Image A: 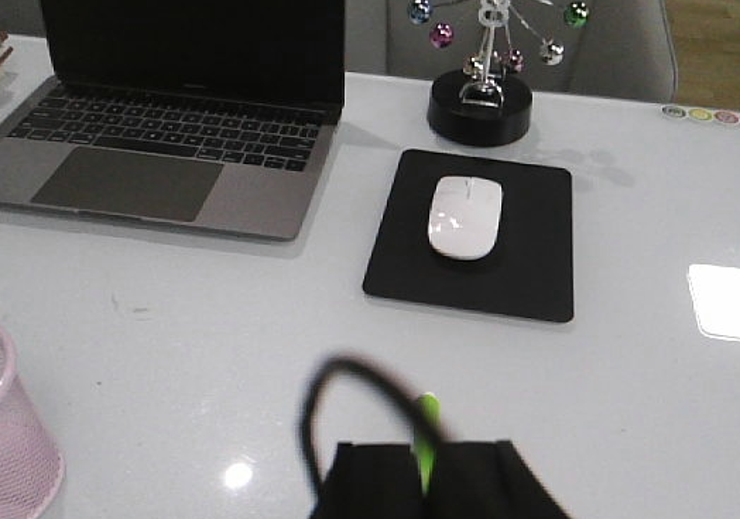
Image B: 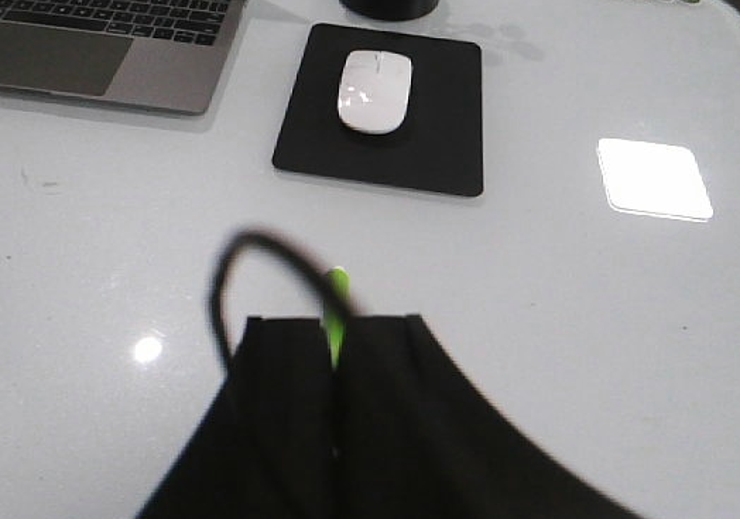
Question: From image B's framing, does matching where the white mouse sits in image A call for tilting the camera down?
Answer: no

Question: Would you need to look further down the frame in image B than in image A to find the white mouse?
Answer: no

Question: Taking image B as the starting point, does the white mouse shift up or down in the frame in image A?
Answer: down

